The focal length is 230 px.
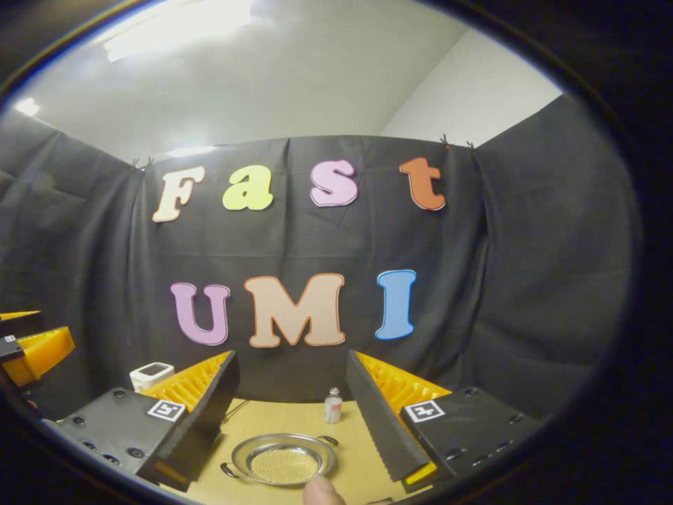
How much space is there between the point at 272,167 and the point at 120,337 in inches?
43.37

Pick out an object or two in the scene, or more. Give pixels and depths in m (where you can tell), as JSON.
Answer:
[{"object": "small loop handle", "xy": [329, 440]}, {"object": "pot", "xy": [284, 459]}, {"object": "wooden table", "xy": [268, 421], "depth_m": 0.588}, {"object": "small bottle", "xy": [332, 407], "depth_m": 0.596}]

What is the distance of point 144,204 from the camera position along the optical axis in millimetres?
716

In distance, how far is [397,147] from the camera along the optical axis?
0.965 metres

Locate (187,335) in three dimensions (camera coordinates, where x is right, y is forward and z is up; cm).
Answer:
(-57.8, 69.2, -38.0)

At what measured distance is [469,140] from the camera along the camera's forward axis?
94.6 centimetres

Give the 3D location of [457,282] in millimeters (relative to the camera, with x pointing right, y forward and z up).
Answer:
(528, 864, -138)

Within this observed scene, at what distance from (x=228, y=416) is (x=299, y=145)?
1362 mm

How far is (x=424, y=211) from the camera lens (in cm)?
90.5

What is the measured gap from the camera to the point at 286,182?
2.867 ft

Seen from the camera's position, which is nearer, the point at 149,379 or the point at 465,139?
the point at 149,379

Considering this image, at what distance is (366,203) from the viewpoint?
880mm

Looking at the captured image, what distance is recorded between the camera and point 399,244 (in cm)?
86.5

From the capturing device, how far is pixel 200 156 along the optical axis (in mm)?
882

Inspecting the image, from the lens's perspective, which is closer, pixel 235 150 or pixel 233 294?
pixel 233 294

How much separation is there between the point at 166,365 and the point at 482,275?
1482 mm

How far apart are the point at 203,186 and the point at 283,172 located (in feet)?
1.206

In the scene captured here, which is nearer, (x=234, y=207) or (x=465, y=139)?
(x=234, y=207)
